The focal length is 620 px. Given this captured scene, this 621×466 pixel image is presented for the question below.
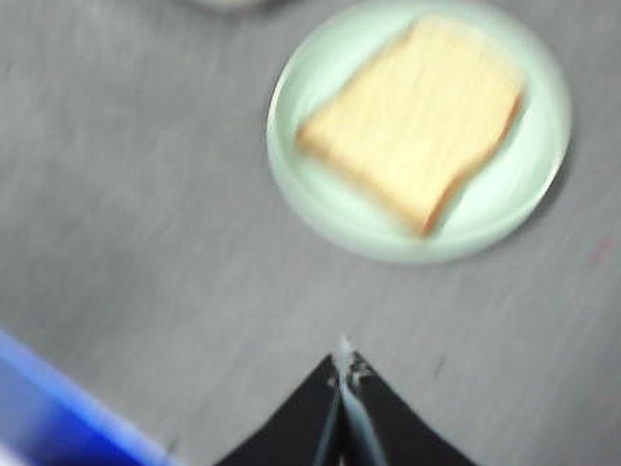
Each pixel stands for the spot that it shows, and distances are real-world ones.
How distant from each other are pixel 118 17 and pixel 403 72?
235mm

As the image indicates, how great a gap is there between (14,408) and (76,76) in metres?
0.25

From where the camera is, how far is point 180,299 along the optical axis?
0.40m

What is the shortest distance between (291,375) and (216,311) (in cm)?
6.3

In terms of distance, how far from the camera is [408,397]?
0.36 meters

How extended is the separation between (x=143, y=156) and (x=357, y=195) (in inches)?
6.12

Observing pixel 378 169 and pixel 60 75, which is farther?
pixel 60 75

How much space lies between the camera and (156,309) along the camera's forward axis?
398 mm

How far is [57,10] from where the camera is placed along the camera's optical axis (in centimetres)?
51.9

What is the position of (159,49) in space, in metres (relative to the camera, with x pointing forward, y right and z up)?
(0.495, -0.116, 0.142)

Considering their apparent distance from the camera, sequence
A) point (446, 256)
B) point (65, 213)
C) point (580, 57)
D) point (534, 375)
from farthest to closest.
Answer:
point (580, 57) → point (65, 213) → point (446, 256) → point (534, 375)

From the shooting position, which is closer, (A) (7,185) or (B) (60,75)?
(A) (7,185)

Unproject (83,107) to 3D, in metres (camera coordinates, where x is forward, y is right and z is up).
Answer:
(0.475, -0.167, 0.093)

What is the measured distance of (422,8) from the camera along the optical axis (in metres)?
0.48

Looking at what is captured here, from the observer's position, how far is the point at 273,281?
1.318ft

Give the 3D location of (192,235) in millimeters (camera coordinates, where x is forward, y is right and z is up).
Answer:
(420, -78, -2)

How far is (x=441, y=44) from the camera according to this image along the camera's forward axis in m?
0.46

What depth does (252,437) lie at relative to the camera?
9.2 cm

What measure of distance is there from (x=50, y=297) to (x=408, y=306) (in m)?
0.23

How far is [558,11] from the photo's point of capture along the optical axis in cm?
49.7

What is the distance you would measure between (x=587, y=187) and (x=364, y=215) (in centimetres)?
15.4

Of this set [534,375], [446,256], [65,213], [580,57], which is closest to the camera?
[534,375]

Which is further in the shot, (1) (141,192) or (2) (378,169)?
(1) (141,192)
